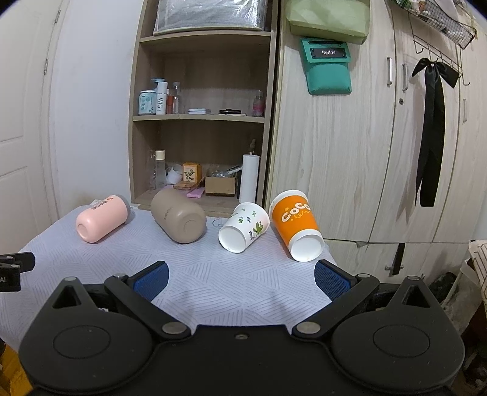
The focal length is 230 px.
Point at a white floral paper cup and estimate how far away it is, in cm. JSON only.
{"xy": [244, 227], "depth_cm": 37.3}
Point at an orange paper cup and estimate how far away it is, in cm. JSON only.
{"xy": [297, 224], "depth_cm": 37.8}
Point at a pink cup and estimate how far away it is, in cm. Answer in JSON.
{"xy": [102, 218], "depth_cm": 36.0}
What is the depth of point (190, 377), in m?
0.040
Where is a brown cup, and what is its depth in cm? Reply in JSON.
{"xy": [179, 217], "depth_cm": 37.0}
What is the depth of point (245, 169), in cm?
81.1
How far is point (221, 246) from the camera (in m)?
0.401
